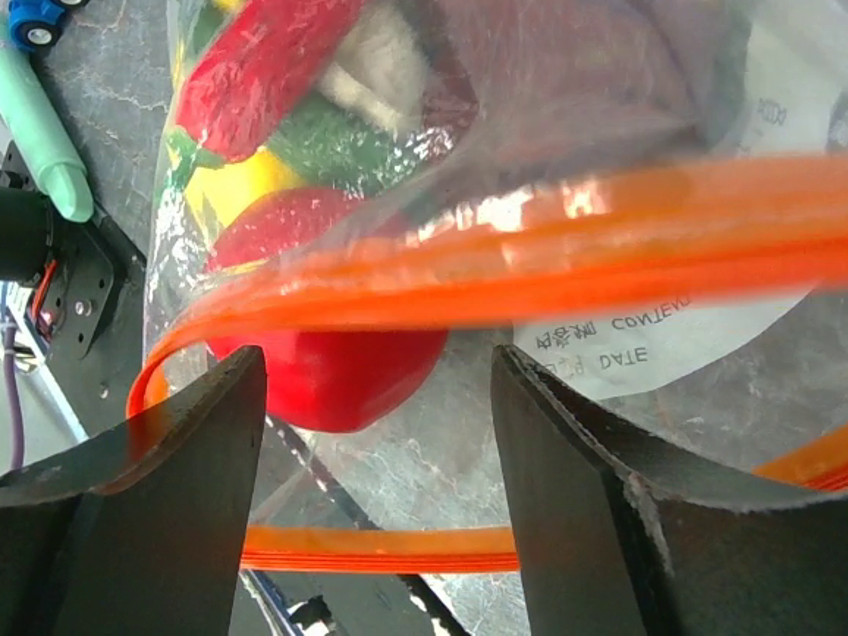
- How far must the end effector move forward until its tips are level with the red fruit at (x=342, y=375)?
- 0.7 cm
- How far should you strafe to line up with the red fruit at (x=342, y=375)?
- left by 0.9 cm
